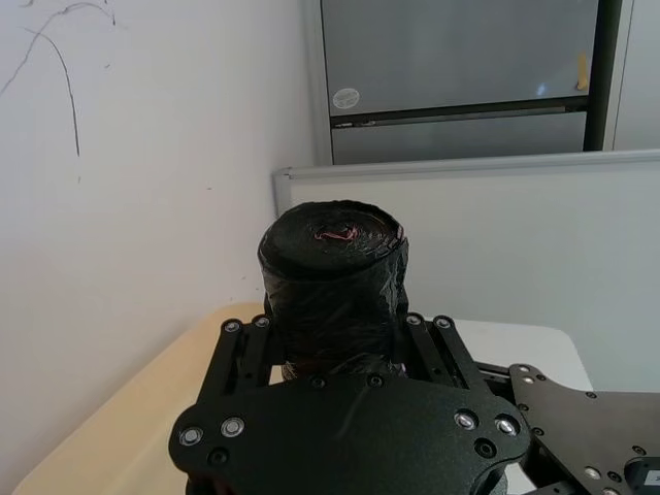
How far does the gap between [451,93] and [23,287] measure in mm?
1094

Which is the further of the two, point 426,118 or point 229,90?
point 426,118

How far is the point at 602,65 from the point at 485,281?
0.70m

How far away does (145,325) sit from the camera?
1.591 ft

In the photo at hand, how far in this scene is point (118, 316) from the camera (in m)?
0.45

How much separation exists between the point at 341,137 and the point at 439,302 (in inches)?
23.80

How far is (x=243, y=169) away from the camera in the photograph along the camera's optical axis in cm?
67.0

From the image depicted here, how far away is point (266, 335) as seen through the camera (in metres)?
0.16

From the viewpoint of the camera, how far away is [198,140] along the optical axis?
0.54 meters

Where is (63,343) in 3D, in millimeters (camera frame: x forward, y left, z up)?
(384, 254, -91)

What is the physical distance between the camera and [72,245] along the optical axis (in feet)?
1.25

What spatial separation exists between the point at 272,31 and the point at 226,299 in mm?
494

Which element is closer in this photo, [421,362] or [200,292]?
[421,362]

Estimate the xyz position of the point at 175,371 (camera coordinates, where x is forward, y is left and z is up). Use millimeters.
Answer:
(492, 186, -149)

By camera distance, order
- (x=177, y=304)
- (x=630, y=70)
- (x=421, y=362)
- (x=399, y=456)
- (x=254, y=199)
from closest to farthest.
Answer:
(x=399, y=456) < (x=421, y=362) < (x=177, y=304) < (x=254, y=199) < (x=630, y=70)

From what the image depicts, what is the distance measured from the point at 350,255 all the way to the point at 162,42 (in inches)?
16.89

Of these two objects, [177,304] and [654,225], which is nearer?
[177,304]

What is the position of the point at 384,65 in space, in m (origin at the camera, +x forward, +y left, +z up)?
(1.137, -0.155, 0.517)

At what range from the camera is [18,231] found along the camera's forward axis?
33.0cm

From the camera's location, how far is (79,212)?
0.38m

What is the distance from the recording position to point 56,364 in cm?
37.8

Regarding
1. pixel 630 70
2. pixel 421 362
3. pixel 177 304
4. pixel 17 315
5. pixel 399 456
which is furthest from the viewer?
pixel 630 70

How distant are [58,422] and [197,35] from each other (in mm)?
462
